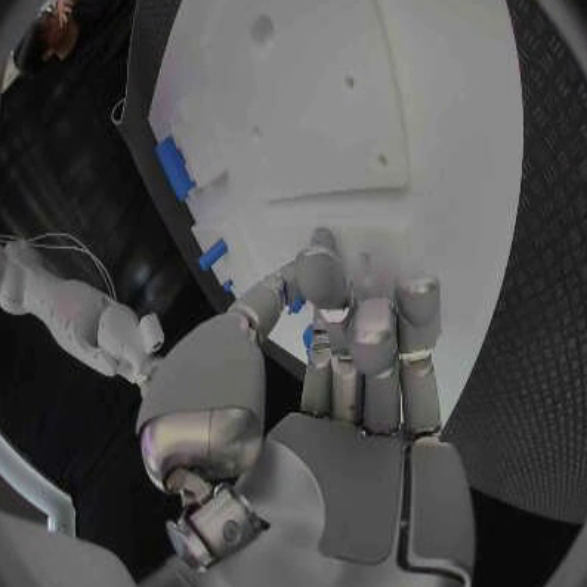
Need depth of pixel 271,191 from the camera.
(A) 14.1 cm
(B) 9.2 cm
(A) 14.1 cm

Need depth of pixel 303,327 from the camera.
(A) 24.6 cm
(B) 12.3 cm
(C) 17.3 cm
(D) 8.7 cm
(A) 24.6 cm

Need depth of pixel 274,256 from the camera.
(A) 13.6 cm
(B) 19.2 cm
(B) 19.2 cm

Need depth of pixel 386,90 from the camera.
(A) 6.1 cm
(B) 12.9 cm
(A) 6.1 cm

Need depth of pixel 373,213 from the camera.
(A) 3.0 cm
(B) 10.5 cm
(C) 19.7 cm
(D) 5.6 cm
(B) 10.5 cm

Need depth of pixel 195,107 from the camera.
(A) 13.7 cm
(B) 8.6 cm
(A) 13.7 cm

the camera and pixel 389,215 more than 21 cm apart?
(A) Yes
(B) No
(B) No

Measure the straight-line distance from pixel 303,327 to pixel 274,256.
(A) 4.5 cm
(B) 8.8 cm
(B) 8.8 cm

